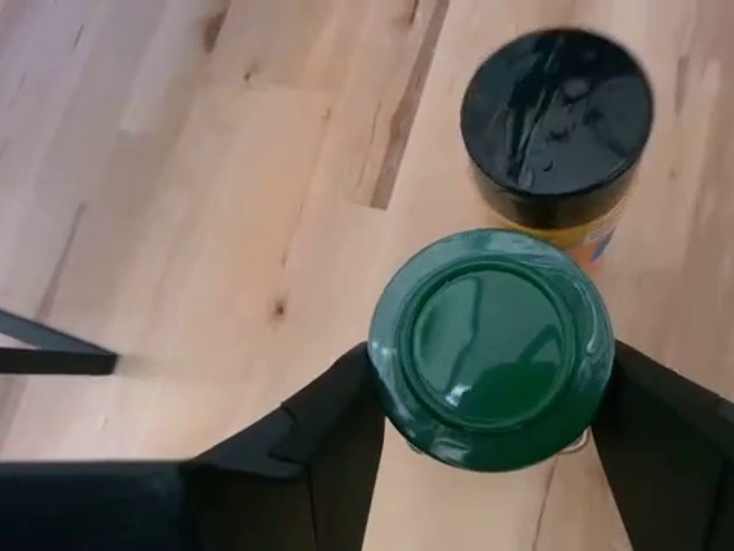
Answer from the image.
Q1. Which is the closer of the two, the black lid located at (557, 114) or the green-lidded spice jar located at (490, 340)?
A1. the green-lidded spice jar

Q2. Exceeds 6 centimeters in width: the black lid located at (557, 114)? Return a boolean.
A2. false

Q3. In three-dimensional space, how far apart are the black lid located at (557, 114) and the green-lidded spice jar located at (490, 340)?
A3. ~5.8 centimeters

